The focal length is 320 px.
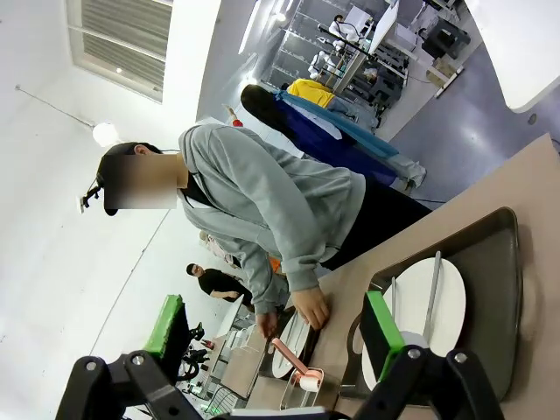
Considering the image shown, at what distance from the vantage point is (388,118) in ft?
13.264

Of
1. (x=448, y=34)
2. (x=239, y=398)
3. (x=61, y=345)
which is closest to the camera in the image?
(x=239, y=398)

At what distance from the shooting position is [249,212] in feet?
3.232

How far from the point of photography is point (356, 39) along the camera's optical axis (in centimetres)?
429.1

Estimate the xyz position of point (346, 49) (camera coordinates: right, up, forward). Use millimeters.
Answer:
(1011, 2603, 4446)

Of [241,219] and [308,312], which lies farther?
[241,219]

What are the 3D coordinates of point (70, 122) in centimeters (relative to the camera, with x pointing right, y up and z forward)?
(-366.4, 161.1, 450.6)

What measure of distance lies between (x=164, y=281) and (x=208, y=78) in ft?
10.110

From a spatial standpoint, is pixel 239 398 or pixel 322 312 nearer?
pixel 322 312

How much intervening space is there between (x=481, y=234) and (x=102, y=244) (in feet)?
16.304

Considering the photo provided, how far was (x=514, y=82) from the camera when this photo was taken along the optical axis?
1.650 ft

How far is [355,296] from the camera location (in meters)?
0.787

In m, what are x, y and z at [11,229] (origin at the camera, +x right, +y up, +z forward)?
(-4.028, -0.209, 3.518)

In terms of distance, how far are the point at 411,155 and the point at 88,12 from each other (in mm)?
4501

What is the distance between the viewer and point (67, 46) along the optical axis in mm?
3507

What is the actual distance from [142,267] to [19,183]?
2.461 m

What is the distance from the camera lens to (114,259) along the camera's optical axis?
4358 mm

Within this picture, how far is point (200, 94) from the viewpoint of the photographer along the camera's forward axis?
394.4cm

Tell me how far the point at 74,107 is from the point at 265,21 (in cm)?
354.5

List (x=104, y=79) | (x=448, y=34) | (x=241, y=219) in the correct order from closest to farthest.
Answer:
1. (x=241, y=219)
2. (x=448, y=34)
3. (x=104, y=79)

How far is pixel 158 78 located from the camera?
411.8 cm

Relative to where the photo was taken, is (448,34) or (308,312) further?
(448,34)

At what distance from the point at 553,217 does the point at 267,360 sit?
1109 mm
